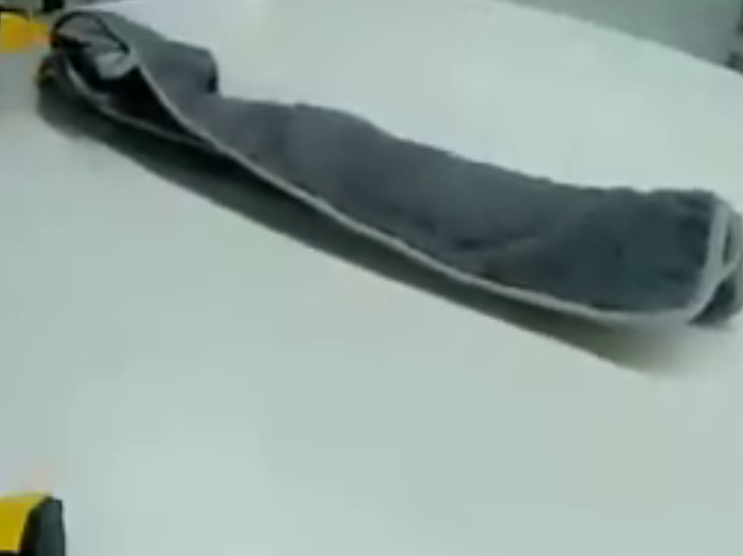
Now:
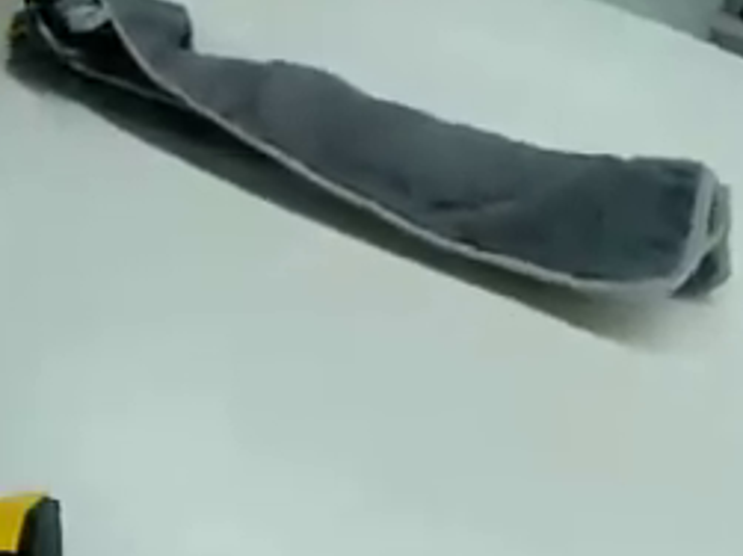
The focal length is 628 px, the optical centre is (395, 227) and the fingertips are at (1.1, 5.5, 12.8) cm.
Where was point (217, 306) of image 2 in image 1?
[248, 341]
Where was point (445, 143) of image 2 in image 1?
[467, 181]
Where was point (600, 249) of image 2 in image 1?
[619, 282]
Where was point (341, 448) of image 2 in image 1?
[367, 473]
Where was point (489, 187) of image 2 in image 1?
[511, 224]
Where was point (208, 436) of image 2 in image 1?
[234, 462]
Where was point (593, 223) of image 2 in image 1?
[612, 257]
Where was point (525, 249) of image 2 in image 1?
[545, 284]
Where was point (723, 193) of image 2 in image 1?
[738, 222]
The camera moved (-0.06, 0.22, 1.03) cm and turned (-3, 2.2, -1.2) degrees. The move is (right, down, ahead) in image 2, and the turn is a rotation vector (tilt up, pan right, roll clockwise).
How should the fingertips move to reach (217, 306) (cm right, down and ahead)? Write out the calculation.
In image 1: (248, 341)
Lens distortion: small
Corrected for the turn = (248, 341) rotated by (3, -2.2, 1.2) degrees = (222, 305)
Shift in x = 222 − 217 = 5 px, too small to triangulate
Estimated depth ≈ 23.0 cm
Right of the camera ≈ -6.7 cm
Down from the camera ≈ 3.0 cm
From the fingertips = (right, down, depth) − fingertips = (-6.7, 3.0, 23.0) − (1.1, 5.5, 12.8) = (-7.8, -2.5, 10.2) cm
Would closing now pinch that exact spot? no
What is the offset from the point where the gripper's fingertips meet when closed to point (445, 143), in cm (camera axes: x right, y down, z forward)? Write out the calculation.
In image 1: (467, 181)
Lens distortion: small
Corrected for the turn = (467, 181) rotated by (3, -2.2, 1.2) degrees = (444, 149)
Shift in y = 149 − 143 = 6 px, too small to triangulate
Estimated depth ≈ 33.5 cm
Right of the camera = (x − centre x) × depth / focal length = (445 − 395) × 33.5 / 628 = 2.7 cm
Down from the camera = (y − centre y) × depth / focal length = (143 − 227) × 33.5 / 628 = -4.5 cm
From the fingertips = (right, down, depth) − fingertips = (2.7, -4.5, 33.5) − (1.1, 5.5, 12.8) = (1.6, -10.0, 20.7) cm
Would closing now pinch that exact spot? no
